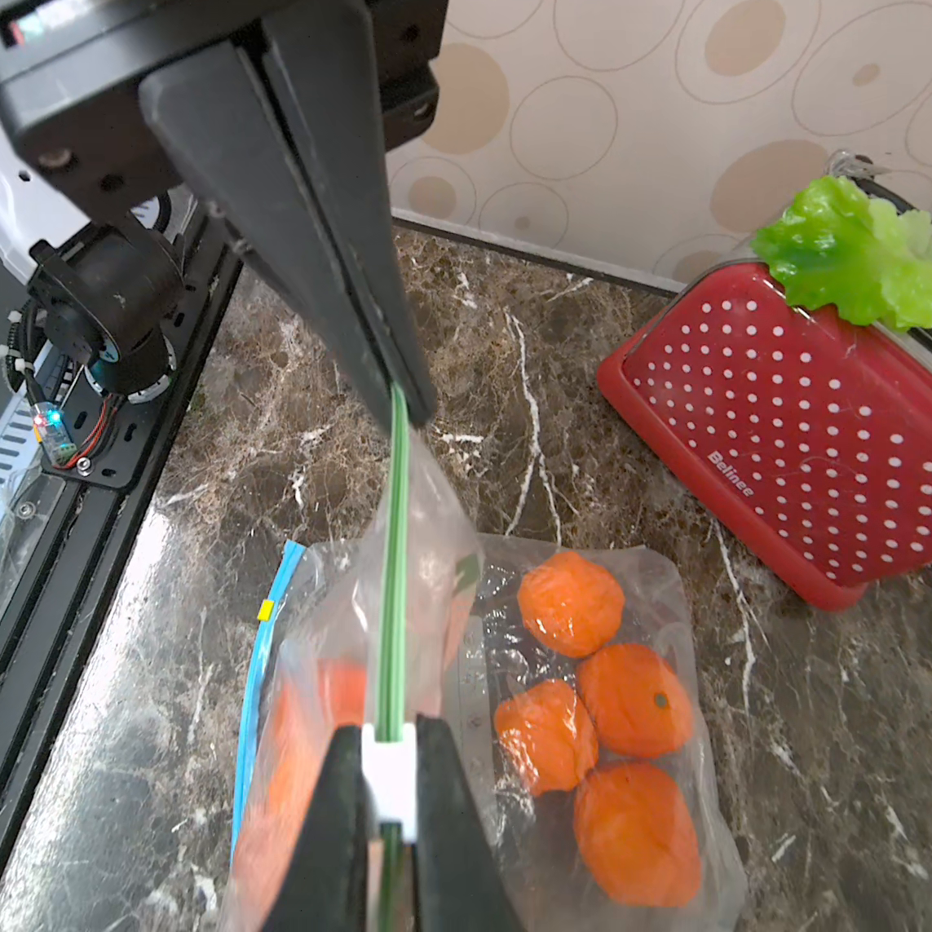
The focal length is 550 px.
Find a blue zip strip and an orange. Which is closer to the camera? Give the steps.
Blue zip strip: pixel (290, 549), depth ≈ 42.7 cm
Orange: pixel (567, 597), depth ≈ 38.5 cm
Compare the depths: 38.5 < 42.7
Answer: orange
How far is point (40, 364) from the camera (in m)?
0.467
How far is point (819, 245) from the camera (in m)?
0.370
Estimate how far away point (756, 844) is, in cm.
39.4
